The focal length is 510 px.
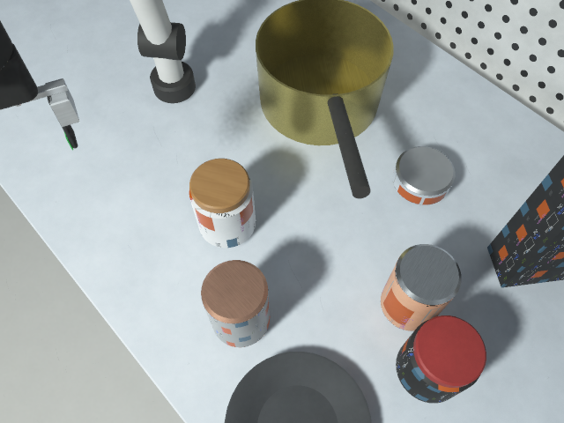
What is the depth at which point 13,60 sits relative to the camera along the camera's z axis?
0.368 metres

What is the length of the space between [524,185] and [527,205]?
0.185 metres

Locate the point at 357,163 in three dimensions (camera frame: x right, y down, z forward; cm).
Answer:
(9.0, -5.7, 61.0)

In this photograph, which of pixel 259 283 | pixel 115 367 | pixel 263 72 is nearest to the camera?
pixel 259 283

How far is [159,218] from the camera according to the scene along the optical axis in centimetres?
73.1

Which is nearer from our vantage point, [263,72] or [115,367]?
[263,72]

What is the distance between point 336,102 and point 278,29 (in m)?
0.200

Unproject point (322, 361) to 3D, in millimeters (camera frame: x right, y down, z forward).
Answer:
(49, 180, 614)

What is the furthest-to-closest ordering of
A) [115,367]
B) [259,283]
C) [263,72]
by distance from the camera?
[115,367]
[263,72]
[259,283]

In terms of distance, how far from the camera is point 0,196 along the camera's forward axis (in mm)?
1598

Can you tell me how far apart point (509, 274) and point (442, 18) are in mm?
489

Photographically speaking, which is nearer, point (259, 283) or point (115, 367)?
point (259, 283)

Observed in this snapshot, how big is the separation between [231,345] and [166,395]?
0.095 m

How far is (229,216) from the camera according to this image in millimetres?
628

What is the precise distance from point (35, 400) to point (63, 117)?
1142 millimetres

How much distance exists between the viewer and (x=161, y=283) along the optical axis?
0.683 metres

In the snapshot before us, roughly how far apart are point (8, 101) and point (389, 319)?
0.484 meters

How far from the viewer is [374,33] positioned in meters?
0.785

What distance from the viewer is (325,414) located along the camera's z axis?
600 millimetres

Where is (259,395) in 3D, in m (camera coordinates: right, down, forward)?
(-0.026, 0.217, 0.606)

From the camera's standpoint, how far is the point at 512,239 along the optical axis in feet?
2.085

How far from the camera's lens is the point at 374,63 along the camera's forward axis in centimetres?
82.0
